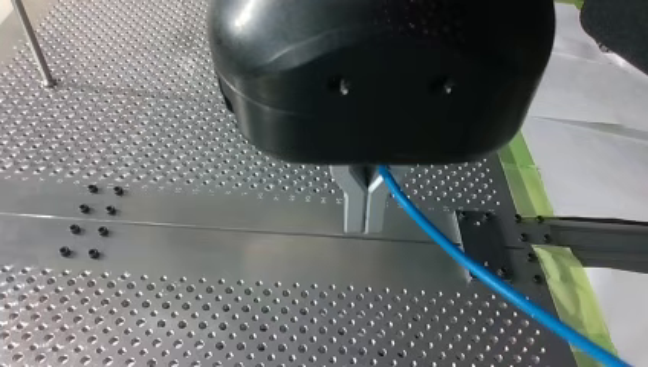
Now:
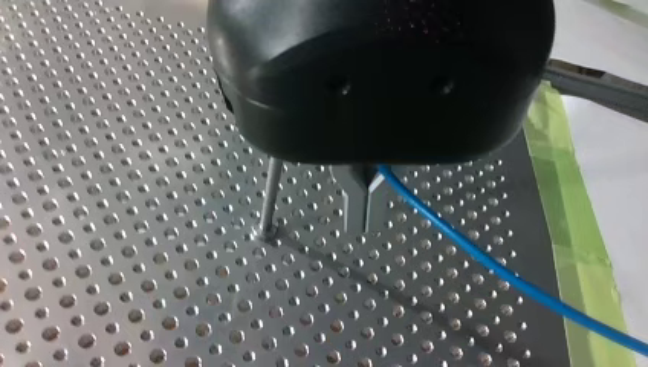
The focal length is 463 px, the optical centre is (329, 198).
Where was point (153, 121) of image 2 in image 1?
out of view
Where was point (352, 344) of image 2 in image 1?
out of view
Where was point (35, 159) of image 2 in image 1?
out of view
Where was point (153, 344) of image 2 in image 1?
out of view
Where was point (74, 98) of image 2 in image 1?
out of view
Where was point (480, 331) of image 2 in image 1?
out of view
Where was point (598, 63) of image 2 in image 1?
[607, 208]
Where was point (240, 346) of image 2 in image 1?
out of view
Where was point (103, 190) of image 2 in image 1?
out of view
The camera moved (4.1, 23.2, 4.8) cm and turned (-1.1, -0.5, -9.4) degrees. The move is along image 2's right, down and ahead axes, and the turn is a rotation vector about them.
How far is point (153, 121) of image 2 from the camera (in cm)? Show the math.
Same point in image 1: out of view, so can't triangulate
Estimated depth: about 37.2 cm
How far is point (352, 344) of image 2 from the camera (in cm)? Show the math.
Same point in image 1: out of view, so can't triangulate
Estimated depth: about 29.5 cm
